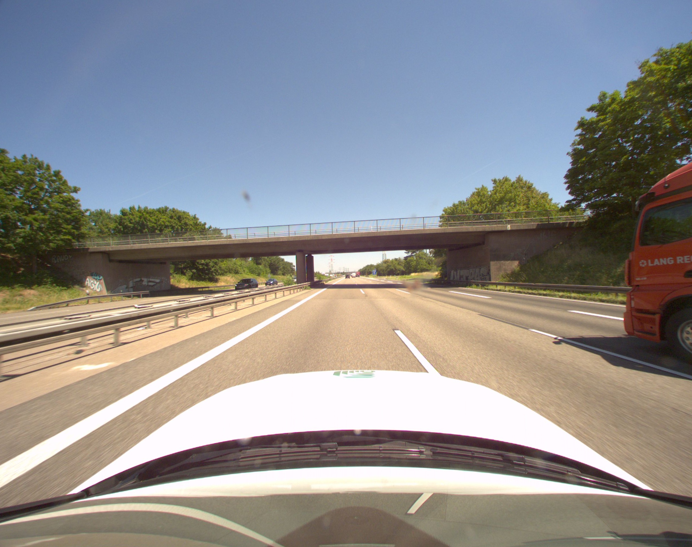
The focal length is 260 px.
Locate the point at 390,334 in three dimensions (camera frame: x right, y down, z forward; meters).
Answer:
(1.01, 1.56, 6.51)

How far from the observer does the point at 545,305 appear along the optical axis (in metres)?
12.2

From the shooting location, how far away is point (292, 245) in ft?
102

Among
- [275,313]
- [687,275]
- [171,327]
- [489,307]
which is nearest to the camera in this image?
[687,275]

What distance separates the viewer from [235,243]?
98.2 feet

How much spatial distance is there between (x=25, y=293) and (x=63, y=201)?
33.7 feet

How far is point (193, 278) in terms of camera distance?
53945 millimetres

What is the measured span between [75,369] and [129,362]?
2.28 ft

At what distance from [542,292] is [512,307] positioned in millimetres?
8619

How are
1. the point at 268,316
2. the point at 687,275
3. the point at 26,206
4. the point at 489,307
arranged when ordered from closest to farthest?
the point at 687,275, the point at 268,316, the point at 489,307, the point at 26,206

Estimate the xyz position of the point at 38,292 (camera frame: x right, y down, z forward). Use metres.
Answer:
(-32.42, 2.13, 26.89)

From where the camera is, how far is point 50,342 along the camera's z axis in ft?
14.5

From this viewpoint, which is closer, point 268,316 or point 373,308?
point 268,316

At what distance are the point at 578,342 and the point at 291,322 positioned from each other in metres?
7.46

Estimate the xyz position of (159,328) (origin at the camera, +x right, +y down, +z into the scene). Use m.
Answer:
(-5.92, 1.72, 8.02)

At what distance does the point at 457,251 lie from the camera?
35877mm

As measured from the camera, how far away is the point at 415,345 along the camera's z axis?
552 centimetres

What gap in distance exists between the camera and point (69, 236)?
1124 inches

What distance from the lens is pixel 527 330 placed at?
22.6ft

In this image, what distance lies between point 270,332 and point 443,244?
28.0 metres

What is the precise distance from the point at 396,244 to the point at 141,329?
83.5 feet

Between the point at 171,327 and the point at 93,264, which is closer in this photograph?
the point at 171,327

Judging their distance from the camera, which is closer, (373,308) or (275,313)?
(275,313)
